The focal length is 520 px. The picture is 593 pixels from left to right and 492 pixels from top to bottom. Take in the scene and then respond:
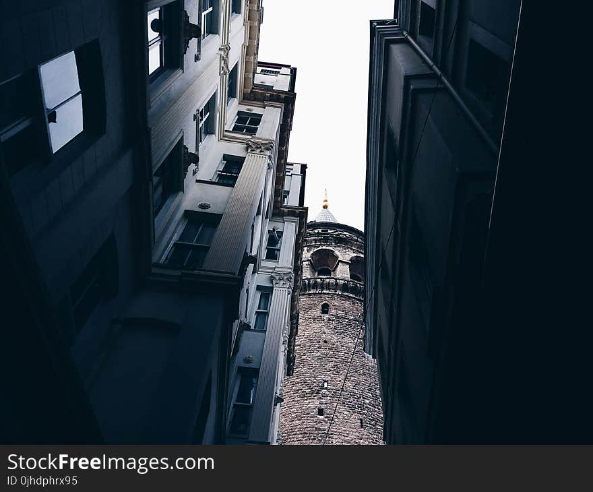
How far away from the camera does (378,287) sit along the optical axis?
1727cm

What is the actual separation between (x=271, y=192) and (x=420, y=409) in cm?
1926

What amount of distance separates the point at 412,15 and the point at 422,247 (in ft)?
23.1

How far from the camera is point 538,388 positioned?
20.3 ft

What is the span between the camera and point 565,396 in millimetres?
6004

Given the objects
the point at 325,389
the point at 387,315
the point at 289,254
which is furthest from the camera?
the point at 325,389

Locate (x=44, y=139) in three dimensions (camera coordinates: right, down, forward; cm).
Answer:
(-406, -171, 843)

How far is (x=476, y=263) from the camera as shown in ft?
22.6

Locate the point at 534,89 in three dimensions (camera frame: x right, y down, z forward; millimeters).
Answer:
(2155, -1421, 4742)

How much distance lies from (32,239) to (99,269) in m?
3.22

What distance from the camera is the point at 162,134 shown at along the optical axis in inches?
549

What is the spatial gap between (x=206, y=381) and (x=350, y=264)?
34.5 metres

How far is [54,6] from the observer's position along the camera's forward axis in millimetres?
7871

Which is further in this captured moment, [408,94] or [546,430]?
[408,94]

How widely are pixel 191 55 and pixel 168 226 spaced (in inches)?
217

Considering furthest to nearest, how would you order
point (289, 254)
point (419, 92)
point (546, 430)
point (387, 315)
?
point (289, 254) > point (387, 315) > point (419, 92) > point (546, 430)

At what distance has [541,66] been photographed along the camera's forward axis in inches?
183

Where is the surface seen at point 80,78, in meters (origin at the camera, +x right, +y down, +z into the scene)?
(-4.00, -3.10, 9.68)

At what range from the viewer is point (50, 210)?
27.9ft

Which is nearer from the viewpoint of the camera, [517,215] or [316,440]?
[517,215]

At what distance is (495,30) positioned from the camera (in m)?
7.40

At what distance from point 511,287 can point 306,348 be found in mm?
32176

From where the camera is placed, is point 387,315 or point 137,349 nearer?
point 137,349
